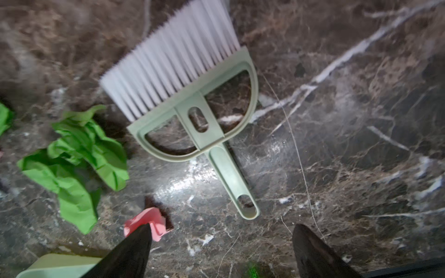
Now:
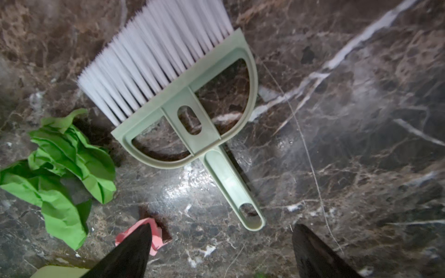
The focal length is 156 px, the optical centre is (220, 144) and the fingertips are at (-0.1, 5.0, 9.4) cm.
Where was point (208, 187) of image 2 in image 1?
[210, 180]
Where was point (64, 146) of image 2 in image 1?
[83, 138]
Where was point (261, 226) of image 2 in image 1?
[256, 216]
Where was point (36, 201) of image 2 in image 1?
[53, 187]
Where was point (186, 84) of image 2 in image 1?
[198, 89]
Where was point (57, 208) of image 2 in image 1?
[72, 194]
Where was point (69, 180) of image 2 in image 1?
[82, 169]
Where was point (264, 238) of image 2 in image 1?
[258, 228]
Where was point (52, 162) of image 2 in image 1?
[70, 152]
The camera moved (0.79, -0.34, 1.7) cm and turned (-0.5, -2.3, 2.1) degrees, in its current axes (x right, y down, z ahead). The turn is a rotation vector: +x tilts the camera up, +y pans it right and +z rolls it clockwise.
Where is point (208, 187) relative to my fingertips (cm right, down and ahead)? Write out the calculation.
In image 1: (210, 180)
Lens distortion: small
Without the rotation = (210, 180) rotated by (0.5, 2.3, -2.1) degrees = (218, 179)
Disparity in x = 218 - 208 = 10 px
Pixels from centre = 218 - 220 = -2 px
Depth = (focal length * move right - pixels from centre * move ahead) / disparity = (156 * 0.79 - (-2) * 1.7) / 10 = (123.24 - (-3.4)) / 10 = 126.64 / 10 = 12.7 cm
Right of the camera ≈ -1.0 cm
Down from the camera ≈ 3.3 cm
From the fingertips = (right, down, depth) - fingertips = (-1.0, 3.3, 12.7) - (-0.1, 5.0, 9.4) = (-0.9, -1.7, 3.3) cm
Is that point where the fingertips would close? no
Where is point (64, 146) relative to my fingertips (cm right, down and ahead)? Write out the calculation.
In image 1: (83, 138)
Lens distortion: small
Without the rotation = (83, 138) rotated by (0.5, 2.3, -2.1) degrees = (94, 142)
Disparity in x = 94 - 64 = 30 px
Pixels from centre = 94 - 220 = -126 px
Depth = (focal length * move right - pixels from centre * move ahead) / disparity = (156 * 0.79 - (-126) * 1.7) / 30 = (123.24 - (-214.2)) / 30 = 337.44 / 30 = 11.2 cm
Right of the camera = (x - centre x) * depth / focal length = (64 - 220) * 11.2 / 156 = -11.2 cm
Down from the camera = (y - centre y) * depth / focal length = (146 - 144) * 11.2 / 156 = 0.1 cm
From the fingertips = (right, down, depth) - fingertips = (-11.2, 0.1, 11.2) - (-0.1, 5.0, 9.4) = (-11.1, -4.9, 1.8) cm
Is that point where the fingertips would close? no
